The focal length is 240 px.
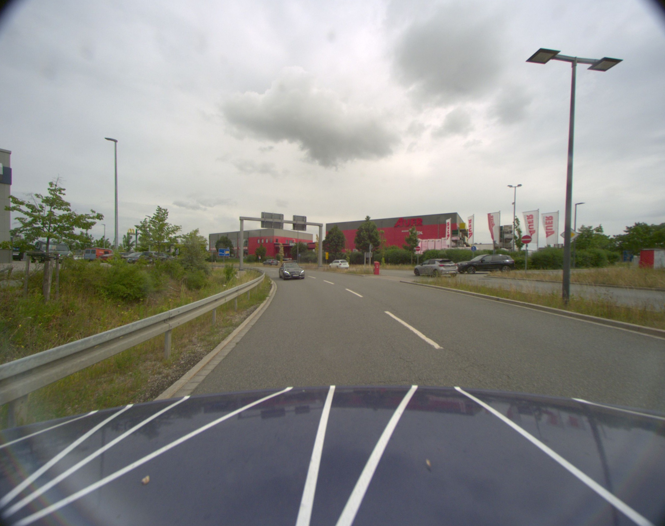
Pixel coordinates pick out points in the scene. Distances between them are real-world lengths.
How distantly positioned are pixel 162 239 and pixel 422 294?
58.6 feet

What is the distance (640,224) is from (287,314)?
93283 millimetres

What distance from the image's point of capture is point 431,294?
1033 centimetres

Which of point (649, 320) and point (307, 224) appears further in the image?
point (307, 224)

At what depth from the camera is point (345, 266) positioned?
112ft

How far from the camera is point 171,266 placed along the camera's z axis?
19575mm

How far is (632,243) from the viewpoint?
48.6m

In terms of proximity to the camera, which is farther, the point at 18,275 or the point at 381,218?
the point at 381,218

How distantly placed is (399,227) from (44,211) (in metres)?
58.5

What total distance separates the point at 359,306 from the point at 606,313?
606 cm

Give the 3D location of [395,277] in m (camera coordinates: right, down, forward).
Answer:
(5.61, 1.27, 21.44)

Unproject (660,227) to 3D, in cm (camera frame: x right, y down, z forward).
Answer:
(6355, -678, 4667)

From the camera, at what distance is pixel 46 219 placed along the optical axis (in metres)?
9.23

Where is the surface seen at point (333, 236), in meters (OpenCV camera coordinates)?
(0.26, -6.24, 56.71)

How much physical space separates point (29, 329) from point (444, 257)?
35.0 metres

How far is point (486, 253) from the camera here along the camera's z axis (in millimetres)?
28383

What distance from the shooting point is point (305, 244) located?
2718 inches

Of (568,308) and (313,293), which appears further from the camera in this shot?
(313,293)

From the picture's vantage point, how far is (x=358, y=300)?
9791 millimetres

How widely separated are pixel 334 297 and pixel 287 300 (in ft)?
6.69

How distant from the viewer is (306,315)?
7565 millimetres

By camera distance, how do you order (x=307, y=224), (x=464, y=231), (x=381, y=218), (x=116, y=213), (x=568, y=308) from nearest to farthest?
(x=568, y=308)
(x=116, y=213)
(x=307, y=224)
(x=464, y=231)
(x=381, y=218)

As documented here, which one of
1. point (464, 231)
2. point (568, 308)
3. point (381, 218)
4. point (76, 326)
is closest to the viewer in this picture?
point (568, 308)
